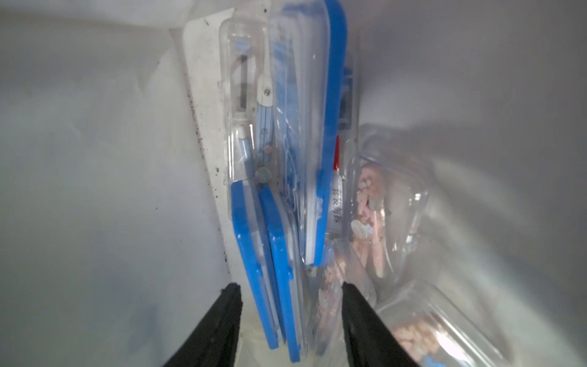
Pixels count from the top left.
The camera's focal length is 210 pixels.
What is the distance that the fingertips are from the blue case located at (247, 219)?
Approximately 5.3 cm
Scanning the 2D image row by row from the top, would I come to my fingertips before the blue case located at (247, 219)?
No
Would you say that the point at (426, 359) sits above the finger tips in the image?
No
